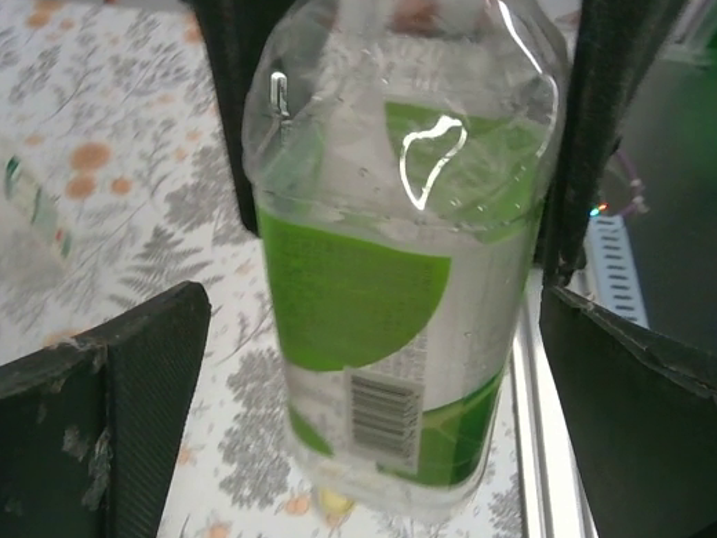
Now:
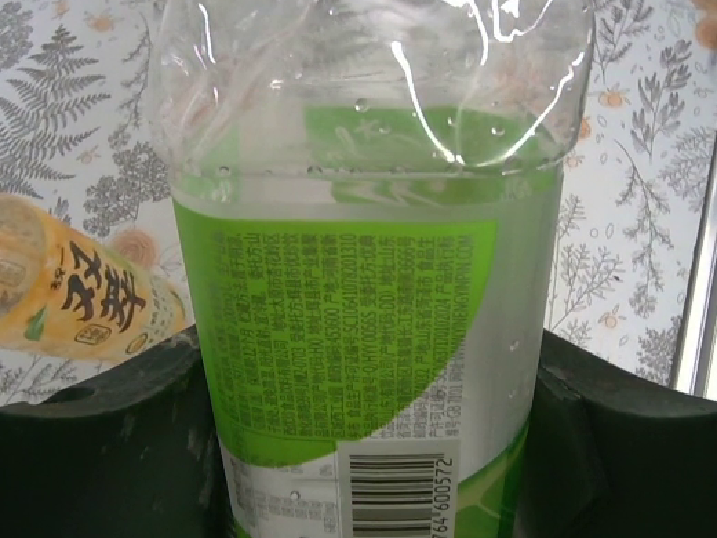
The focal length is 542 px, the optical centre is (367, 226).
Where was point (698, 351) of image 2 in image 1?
[538, 502]
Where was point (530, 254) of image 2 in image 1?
moved
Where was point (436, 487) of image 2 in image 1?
moved
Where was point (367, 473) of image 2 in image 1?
moved
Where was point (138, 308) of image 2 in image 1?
out of view
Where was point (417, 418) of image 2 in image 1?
moved
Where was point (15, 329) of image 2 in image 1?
out of view
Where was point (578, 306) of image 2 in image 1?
hidden
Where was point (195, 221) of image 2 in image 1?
moved
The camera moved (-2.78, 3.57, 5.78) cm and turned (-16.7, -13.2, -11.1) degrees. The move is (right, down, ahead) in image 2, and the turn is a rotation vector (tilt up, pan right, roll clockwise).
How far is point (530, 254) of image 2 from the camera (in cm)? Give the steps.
In image 1: it moved, so can't triangulate
Depth ~ 6.7 cm
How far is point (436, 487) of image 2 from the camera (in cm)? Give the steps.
In image 1: it moved, so can't triangulate
Depth ~ 7.6 cm
